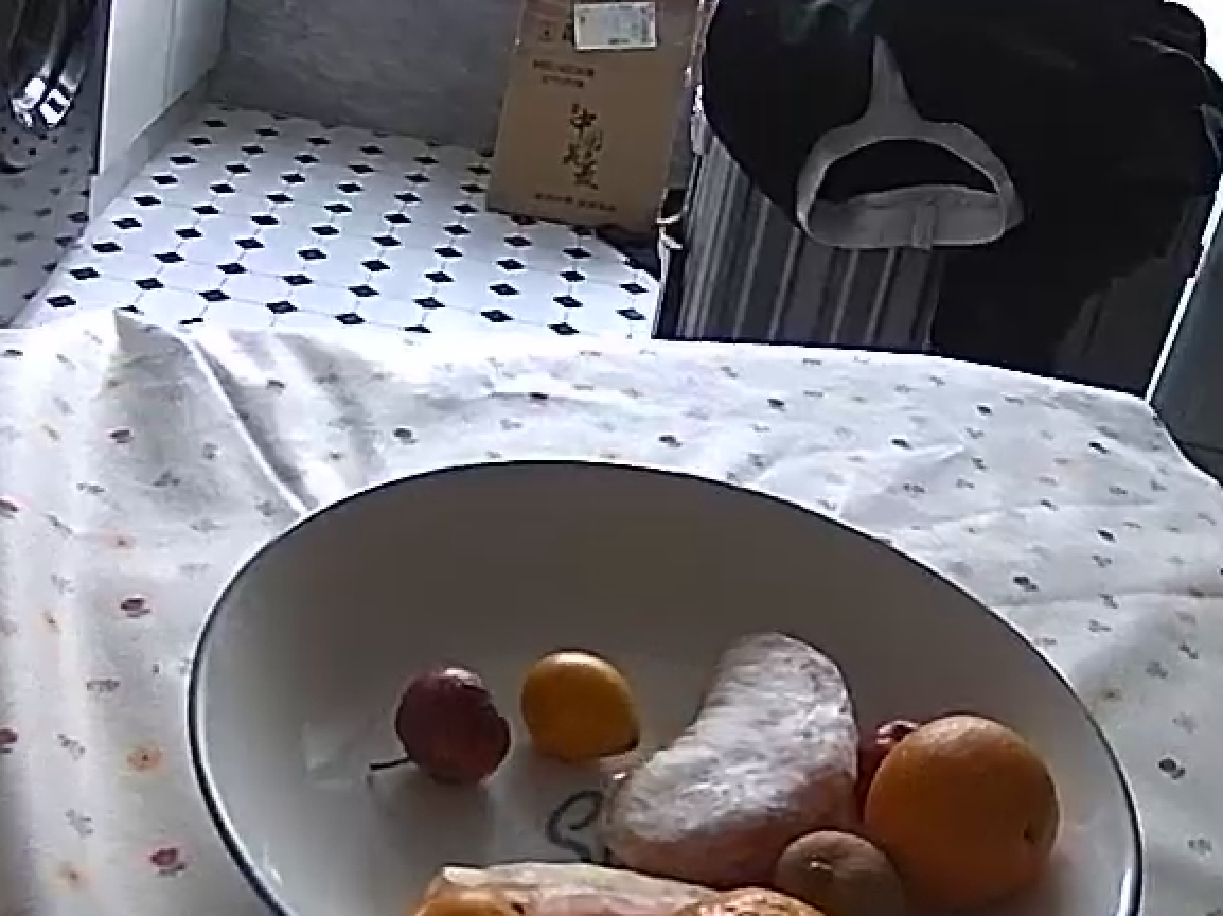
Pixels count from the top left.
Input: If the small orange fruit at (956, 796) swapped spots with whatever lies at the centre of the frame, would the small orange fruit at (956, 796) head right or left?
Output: left
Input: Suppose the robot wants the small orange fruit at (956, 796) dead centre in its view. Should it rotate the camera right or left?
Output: right
